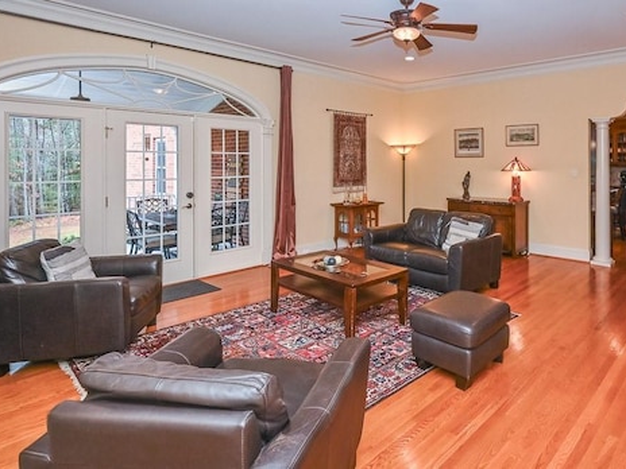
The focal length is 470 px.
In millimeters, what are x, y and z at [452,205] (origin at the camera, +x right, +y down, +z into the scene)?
(2259, -469, 7414)

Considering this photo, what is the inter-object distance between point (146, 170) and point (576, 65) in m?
5.78

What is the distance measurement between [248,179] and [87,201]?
6.67 feet

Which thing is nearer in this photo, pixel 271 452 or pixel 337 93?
pixel 271 452

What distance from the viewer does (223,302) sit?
16.1ft

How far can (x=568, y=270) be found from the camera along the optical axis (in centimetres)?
594

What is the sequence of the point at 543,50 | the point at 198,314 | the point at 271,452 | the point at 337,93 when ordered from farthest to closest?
the point at 337,93 > the point at 543,50 > the point at 198,314 > the point at 271,452

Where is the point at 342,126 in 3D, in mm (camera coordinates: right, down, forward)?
(468, -1705, 7381)

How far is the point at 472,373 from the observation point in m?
2.84

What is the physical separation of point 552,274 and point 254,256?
3946 mm

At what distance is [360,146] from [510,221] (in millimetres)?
2681

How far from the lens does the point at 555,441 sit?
2.28 metres

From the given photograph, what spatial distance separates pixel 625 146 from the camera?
406 inches

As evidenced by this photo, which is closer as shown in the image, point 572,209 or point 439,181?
point 572,209

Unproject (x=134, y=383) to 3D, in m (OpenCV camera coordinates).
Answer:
(-0.50, 0.42, 1.39)

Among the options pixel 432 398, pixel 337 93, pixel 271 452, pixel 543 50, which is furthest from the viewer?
pixel 337 93

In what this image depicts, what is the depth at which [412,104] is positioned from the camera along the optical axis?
8.37m

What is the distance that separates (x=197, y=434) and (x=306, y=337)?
2.56m

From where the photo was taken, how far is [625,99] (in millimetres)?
5834

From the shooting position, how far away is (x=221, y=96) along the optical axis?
603cm

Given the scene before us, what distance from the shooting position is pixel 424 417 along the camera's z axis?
2.58 m

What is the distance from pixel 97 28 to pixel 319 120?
10.2 ft

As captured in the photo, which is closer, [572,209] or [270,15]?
[270,15]
